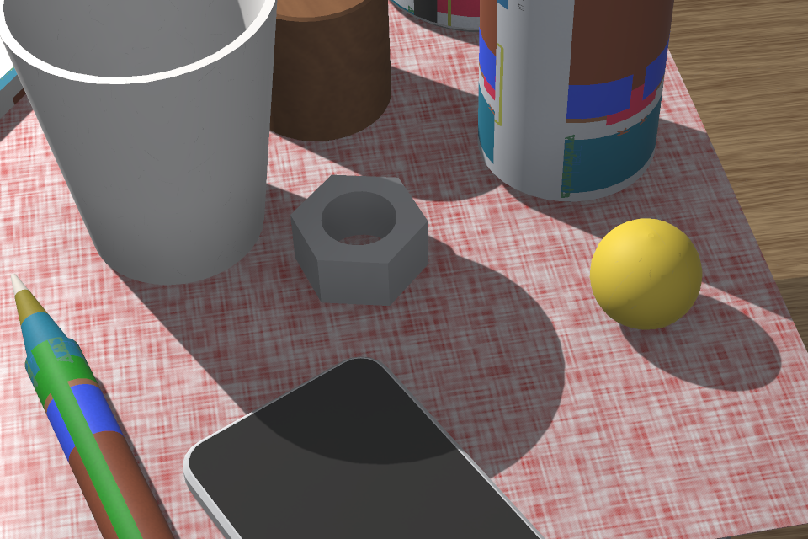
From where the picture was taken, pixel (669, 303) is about 48.1 centimeters away.
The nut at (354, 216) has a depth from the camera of 52.6 centimeters.
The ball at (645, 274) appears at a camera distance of 47.7 centimeters.
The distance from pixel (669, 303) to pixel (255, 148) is 13.6 centimeters.
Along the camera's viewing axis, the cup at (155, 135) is 45.9 centimeters out.
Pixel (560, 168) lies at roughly 52.2 centimeters from the camera.
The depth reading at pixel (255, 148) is 49.3 centimeters.
